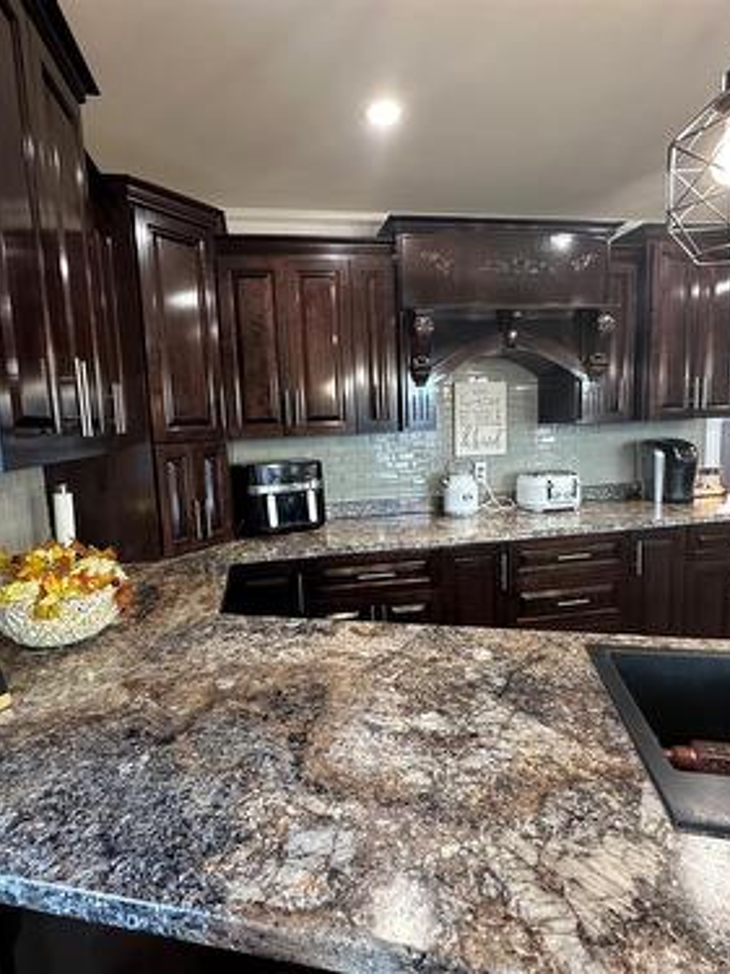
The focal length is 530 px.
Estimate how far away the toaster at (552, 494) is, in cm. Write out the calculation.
Endpoints: (514, 494), (581, 489)
Real size ≈ 37.4 cm
Size in the image = sqrt((581 - 514)^2 + (494 - 489)^2) = 67 px
Distance = focal length * real size / size in the image = 530 * 37.4 / 67 = 295.9 cm
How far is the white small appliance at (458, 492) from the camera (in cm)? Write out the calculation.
Endpoints: (460, 472), (460, 517)
Real size ≈ 24.2 cm
Size in the image = 517 - 472 = 45 px
Distance = focal length * real size / size in the image = 530 * 24.2 / 45 = 285.0 cm
